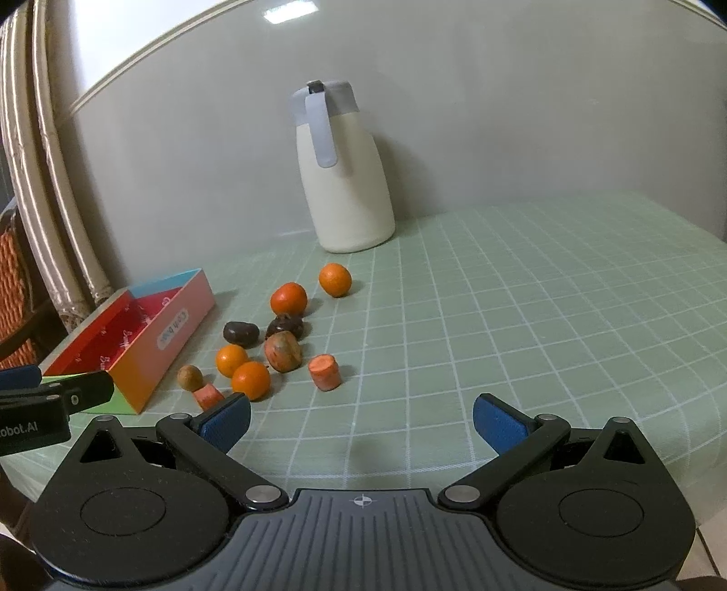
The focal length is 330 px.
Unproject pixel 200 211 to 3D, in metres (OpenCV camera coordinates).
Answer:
(-0.343, -0.217, 0.648)

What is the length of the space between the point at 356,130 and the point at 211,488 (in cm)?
47.0

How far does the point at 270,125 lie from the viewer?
551mm

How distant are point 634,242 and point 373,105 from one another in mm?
473

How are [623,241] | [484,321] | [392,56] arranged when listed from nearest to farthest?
1. [484,321]
2. [623,241]
3. [392,56]

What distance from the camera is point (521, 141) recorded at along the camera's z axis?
0.513 metres

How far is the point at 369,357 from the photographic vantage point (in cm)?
28.2

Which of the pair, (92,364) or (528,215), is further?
(528,215)

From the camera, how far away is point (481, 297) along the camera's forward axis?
32.1 centimetres

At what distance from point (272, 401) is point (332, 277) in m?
0.163

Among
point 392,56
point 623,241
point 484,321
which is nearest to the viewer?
point 484,321

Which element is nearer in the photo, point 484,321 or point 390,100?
point 484,321

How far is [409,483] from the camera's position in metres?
0.166

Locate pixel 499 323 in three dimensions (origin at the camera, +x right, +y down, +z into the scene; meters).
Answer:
(0.120, 0.010, 0.276)

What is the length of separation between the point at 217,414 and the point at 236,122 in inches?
24.80

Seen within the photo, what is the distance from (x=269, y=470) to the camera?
0.195m

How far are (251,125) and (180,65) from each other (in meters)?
0.233

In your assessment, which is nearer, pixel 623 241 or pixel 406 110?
pixel 623 241

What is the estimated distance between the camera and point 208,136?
565 mm

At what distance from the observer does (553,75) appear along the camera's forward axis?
1.428ft

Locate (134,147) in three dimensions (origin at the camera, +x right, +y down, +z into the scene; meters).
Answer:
(-0.513, -0.376, 0.578)

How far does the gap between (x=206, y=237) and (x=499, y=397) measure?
67.3 centimetres

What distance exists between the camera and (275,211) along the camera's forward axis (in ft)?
2.086
